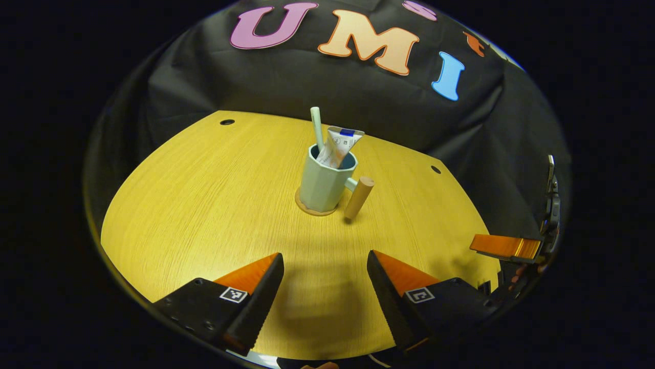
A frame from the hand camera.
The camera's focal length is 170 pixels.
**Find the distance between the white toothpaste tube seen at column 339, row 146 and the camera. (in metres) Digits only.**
0.168

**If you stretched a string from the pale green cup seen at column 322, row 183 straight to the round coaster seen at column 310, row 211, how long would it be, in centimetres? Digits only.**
7.2

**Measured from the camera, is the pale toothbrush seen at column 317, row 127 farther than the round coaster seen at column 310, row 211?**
no

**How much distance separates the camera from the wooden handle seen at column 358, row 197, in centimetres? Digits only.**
20.5

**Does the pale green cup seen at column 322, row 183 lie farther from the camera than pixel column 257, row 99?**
no

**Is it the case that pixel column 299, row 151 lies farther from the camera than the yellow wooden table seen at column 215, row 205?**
yes

